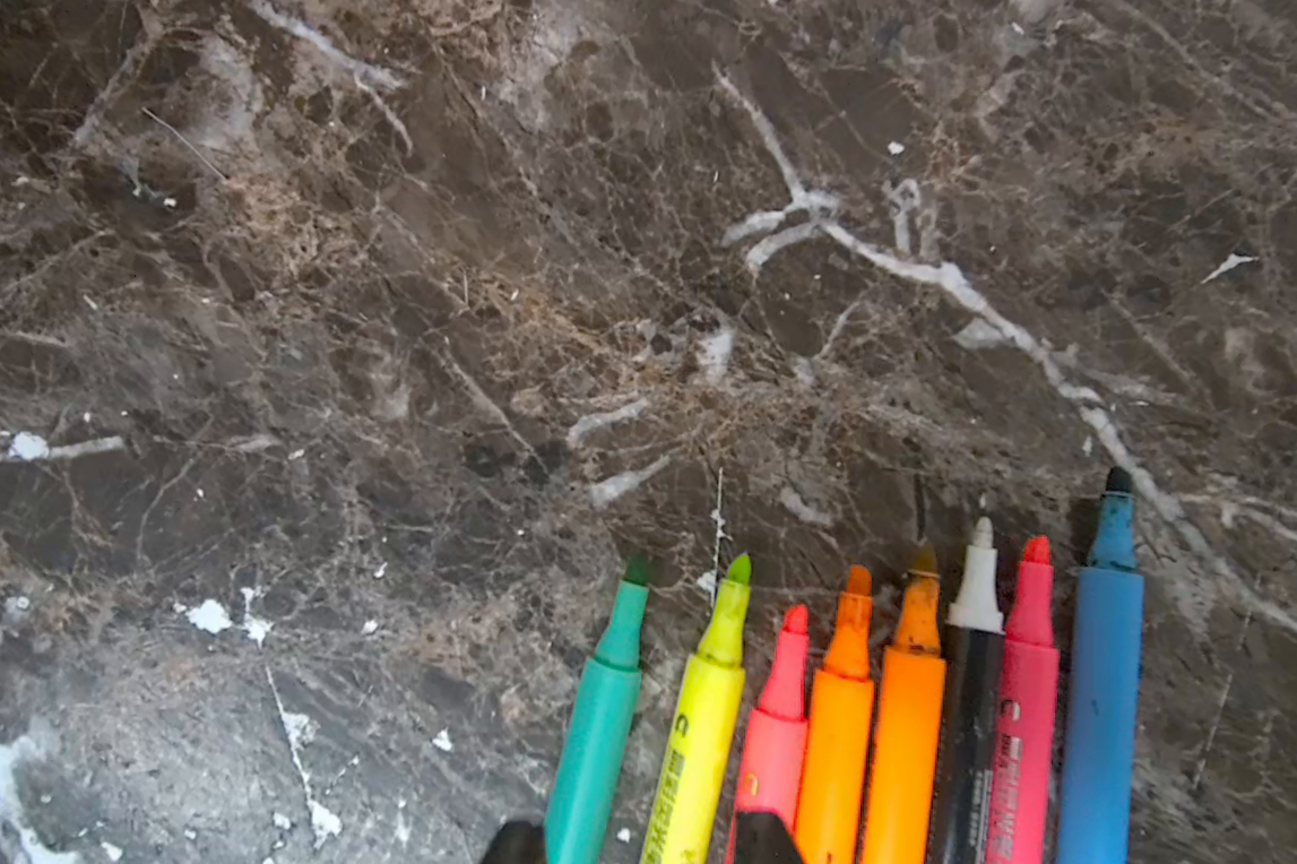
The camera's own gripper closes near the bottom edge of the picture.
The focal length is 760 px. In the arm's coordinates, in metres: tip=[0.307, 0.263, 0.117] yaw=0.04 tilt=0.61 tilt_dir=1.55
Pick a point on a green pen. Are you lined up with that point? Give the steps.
Green pen: at (585, 786)
Spot straight below the gripper: (624, 708)
Error right in the image ≈ -0.010 m
Error up in the image ≈ -0.018 m
Image right, in the arm's axes = (cos(yaw), sin(yaw)) = (cos(0.04), sin(0.04)) = (0.999, 0.040)
Image up, in the arm's axes = (-sin(yaw), cos(yaw)) = (-0.040, 0.999)
Move = error right * image right + error up * image up = -0.010 * (0.999, 0.040) + (-0.018) * (-0.040, 0.999) = (-0.009, -0.018) m
Target = tip + move = (0.307, 0.263) + (-0.009, -0.018) = (0.298, 0.245) m
Length of the move = sqrt((-0.009)^2 + (-0.018)^2) = 0.02012 m
Lined up (within 0.02 m)? 0.02012 >= 0.02, so no
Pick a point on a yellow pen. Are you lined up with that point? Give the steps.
Yellow pen: at (697, 753)
Spot straight below the gripper: (624, 708)
Error right in the image ≈ 0.019 m
Error up in the image ≈ -0.011 m
Image right, in the arm's axes = (cos(yaw), sin(yaw)) = (cos(0.04), sin(0.04)) = (0.999, 0.040)
Image up, in the arm's axes = (-sin(yaw), cos(yaw)) = (-0.040, 0.999)
Move = error right * image right + error up * image up = 0.019 * (0.999, 0.040) + (-0.011) * (-0.040, 0.999) = (0.019, -0.010) m
Target = tip + move = (0.307, 0.263) + (0.019, -0.010) = (0.326, 0.253) m
Length of the move = sqrt(0.019^2 + (-0.010)^2) = 0.021 m
Lined up (within 0.02 m)? 0.021 >= 0.02, so no
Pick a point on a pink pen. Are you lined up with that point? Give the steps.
Pink pen: at (772, 753)
Spot straight below the gripper: (624, 708)
Error right in the image ≈ 0.037 m
Error up in the image ≈ -0.010 m
Image right, in the arm's axes = (cos(yaw), sin(yaw)) = (cos(0.04), sin(0.04)) = (0.999, 0.040)
Image up, in the arm's axes = (-sin(yaw), cos(yaw)) = (-0.040, 0.999)
Move = error right * image right + error up * image up = 0.037 * (0.999, 0.040) + (-0.010) * (-0.040, 0.999) = (0.037, -0.009) m
Target = tip + move = (0.307, 0.263) + (0.037, -0.009) = (0.344, 0.254) m
Length of the move = sqrt(0.037^2 + (-0.009)^2) = 0.038 m
Lined up (within 0.02 m)? 0.038 >= 0.02, so no
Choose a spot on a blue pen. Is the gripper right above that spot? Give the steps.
Blue pen: at (1112, 588)
Spot straight below the gripper: (624, 708)
Error right in the image ≈ 0.126 m
Error up in the image ≈ 0.027 m
Image right, in the arm's axes = (cos(yaw), sin(yaw)) = (cos(0.04), sin(0.04)) = (0.999, 0.040)
Image up, in the arm's axes = (-sin(yaw), cos(yaw)) = (-0.040, 0.999)
Move = error right * image right + error up * image up = 0.126 * (0.999, 0.040) + 0.027 * (-0.040, 0.999) = (0.125, 0.032) m
Target = tip + move = (0.307, 0.263) + (0.125, 0.032) = (0.432, 0.295) m
Length of the move = sqrt(0.125^2 + 0.032^2) = 0.129 m
Lined up (within 0.02 m)? 0.129 >= 0.02, so no
